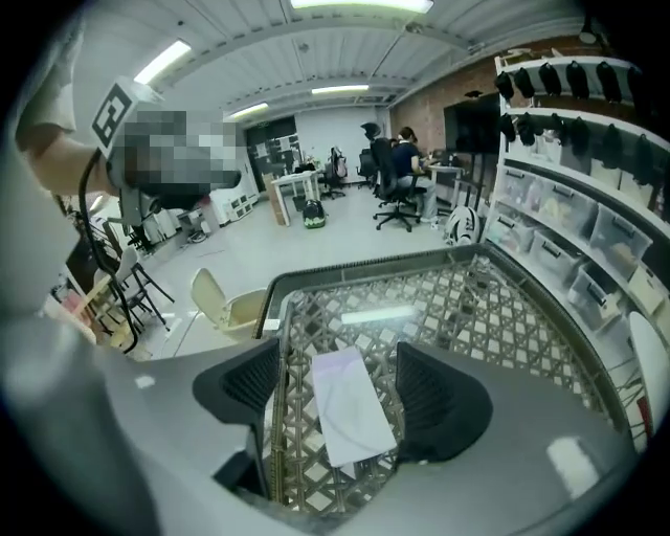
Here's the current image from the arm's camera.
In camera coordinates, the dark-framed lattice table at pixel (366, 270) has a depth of 14.4 inches.
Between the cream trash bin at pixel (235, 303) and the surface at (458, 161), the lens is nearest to the cream trash bin at pixel (235, 303).
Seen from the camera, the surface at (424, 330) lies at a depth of 9.2 inches.
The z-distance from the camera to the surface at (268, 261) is 67.3 inches.
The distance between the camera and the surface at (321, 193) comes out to 161.8 inches.
